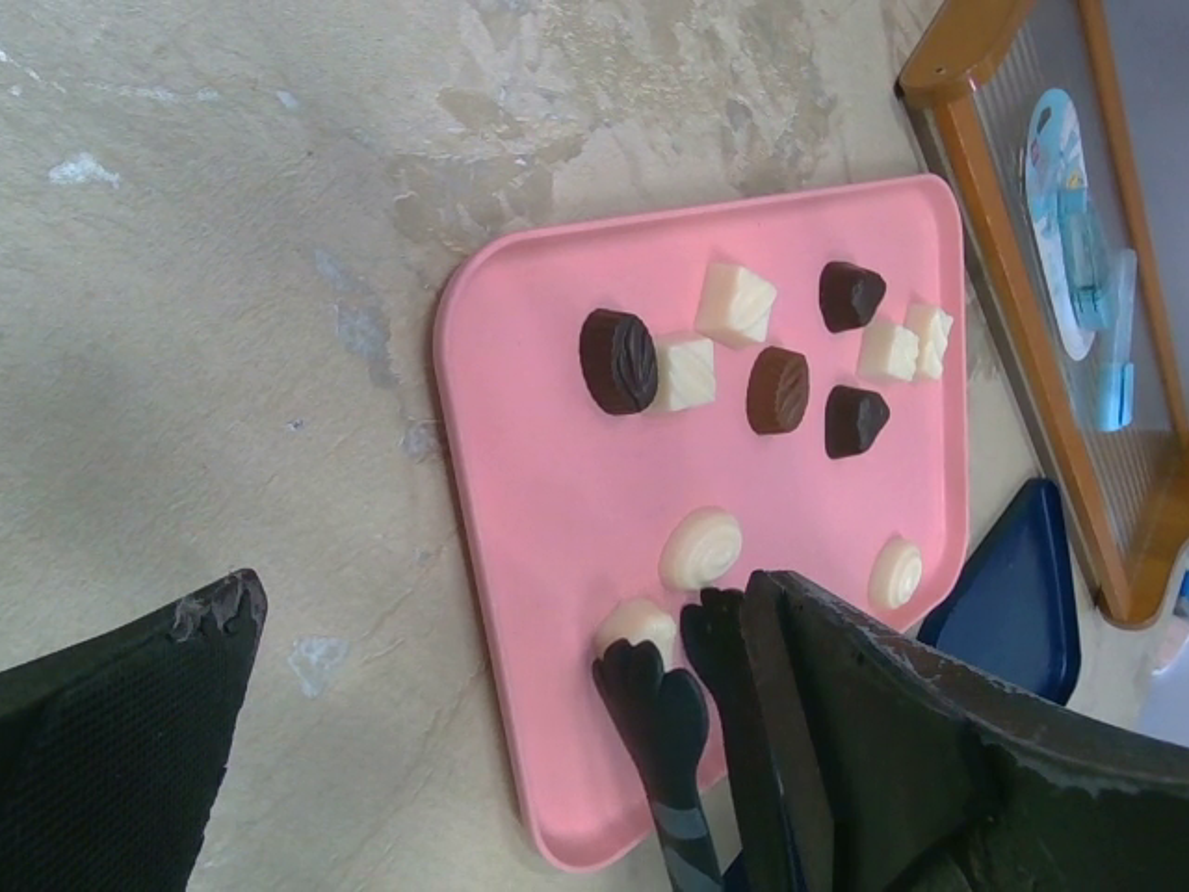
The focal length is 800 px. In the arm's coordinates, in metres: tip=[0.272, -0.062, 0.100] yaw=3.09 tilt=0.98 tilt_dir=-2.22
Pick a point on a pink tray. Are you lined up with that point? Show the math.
Pink tray: at (580, 482)
Where the gripper would land if lowered straight down: (319, 524)
Offset right in the picture ≈ 0.091 m
Offset up in the picture ≈ 0.006 m
Picture right, in the arm's axes = (cos(yaw), sin(yaw)) = (cos(3.09), sin(3.09)) = (-0.999, 0.052)
Picture up, in the arm's axes = (-sin(yaw), cos(yaw)) = (-0.052, -0.999)
Move = offset right × picture right + offset up × picture up = 0.091 × (-0.999, 0.052) + 0.006 × (-0.052, -0.999) = (-0.091, -0.001) m
Target = tip + move = (0.272, -0.062) + (-0.091, -0.001) = (0.181, -0.063) m
Length of the move = √((-0.091)² + (-0.001)²) = 0.091 m
Lined up (within 0.02 m)? 0.091 ≥ 0.02, so no
